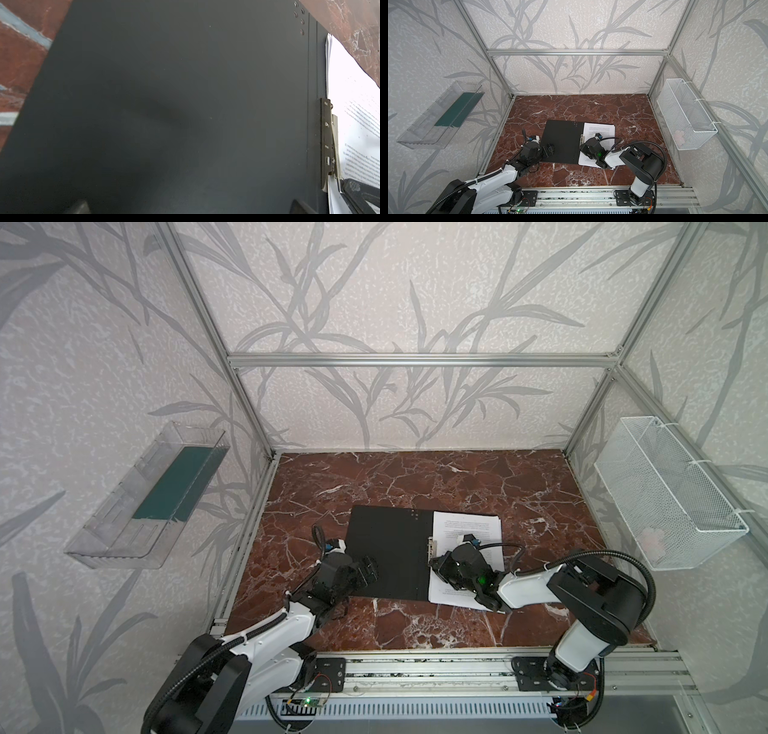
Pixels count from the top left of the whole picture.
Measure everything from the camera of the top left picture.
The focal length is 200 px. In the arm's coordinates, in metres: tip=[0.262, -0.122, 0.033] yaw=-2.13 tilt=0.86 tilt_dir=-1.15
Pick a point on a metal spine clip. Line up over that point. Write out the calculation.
Metal spine clip: pixel (327, 145)
Going straight down, the gripper lands at: (160, 199)
Error right in the picture ≈ 0.200 m
Error up in the picture ≈ 0.027 m
Picture right, in the arm's axes = (cos(yaw), sin(yaw)) = (cos(-2.13), sin(-2.13)) = (-0.531, -0.848)
Picture up, in the arm's axes = (-sin(yaw), cos(yaw)) = (0.848, -0.531)
Move = error right × picture right + error up × picture up = 0.200 × (-0.531, -0.848) + 0.027 × (0.848, -0.531) = (-0.083, -0.184) m
Goal = tip + move = (0.262, -0.122) + (-0.083, -0.184) = (0.179, -0.306) m
Distance to move = √((-0.083)² + (-0.184)²) = 0.202 m
Lined up already (within 0.02 m)? 0.202 ≥ 0.02, so no
